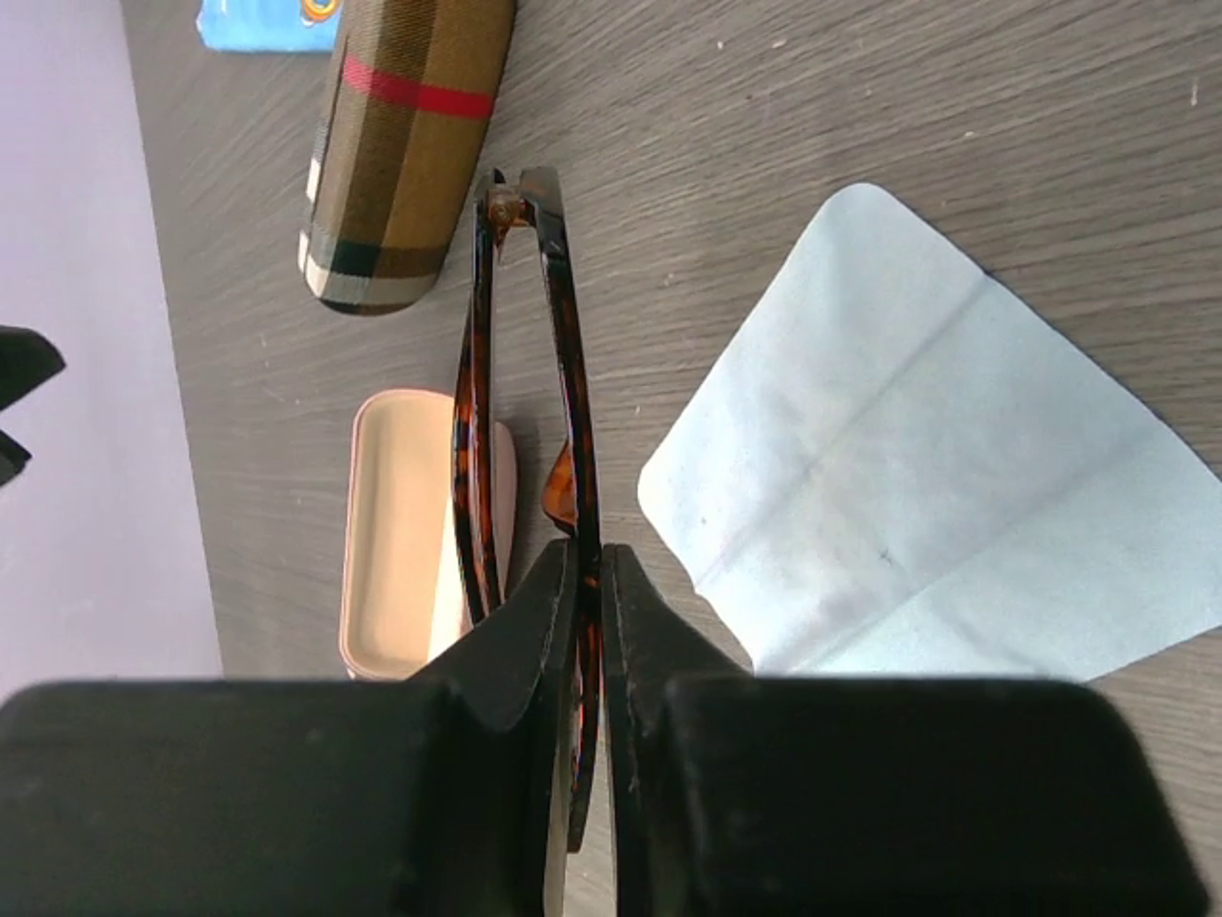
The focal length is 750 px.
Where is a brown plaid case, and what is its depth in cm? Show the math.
Position in the image: (417, 65)
Edge pixels: (318, 134), (474, 165)
Size in pixels = √((474 - 318)² + (165 - 134)²) = 159 px
Physical size ≈ 6.2 cm
Depth = focal length × physical size / size in pixels = 750 × 6.2 / 159 = 29.2 cm
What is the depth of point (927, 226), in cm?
19.0
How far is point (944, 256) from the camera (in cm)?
18.8
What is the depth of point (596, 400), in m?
0.289
